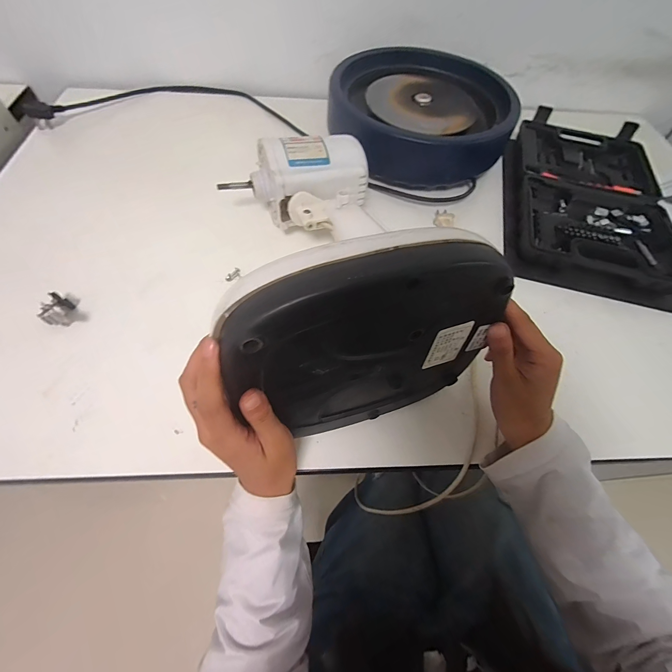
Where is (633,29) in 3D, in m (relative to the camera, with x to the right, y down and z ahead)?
(0.545, -0.562, 0.571)

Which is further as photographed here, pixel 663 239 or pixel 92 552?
pixel 92 552

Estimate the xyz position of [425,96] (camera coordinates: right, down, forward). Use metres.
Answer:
(0.146, -0.390, 0.506)

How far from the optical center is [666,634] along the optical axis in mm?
240

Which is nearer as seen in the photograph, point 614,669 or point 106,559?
point 614,669

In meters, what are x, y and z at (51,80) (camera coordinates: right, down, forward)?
(-0.553, -0.497, 0.605)

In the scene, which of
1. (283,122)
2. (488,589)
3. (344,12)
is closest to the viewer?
(488,589)

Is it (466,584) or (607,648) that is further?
(466,584)

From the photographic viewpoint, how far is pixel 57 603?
0.957 metres

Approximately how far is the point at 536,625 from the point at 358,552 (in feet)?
0.678

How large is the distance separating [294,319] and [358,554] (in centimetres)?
38.9

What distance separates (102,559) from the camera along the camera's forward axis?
106.9 centimetres

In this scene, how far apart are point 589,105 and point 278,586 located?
1038mm

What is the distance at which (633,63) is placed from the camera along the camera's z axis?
59.2 centimetres

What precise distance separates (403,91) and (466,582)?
714mm

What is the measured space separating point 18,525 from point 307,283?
1.345 metres

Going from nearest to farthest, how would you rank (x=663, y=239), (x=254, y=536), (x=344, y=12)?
(x=254, y=536) < (x=663, y=239) < (x=344, y=12)

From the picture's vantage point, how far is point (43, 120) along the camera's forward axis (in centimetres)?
51.5

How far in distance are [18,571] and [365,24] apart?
1731 mm

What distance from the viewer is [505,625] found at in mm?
339

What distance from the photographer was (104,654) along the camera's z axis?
100.1 cm

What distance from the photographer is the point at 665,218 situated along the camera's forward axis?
1.489 feet

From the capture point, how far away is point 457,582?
1.249 ft
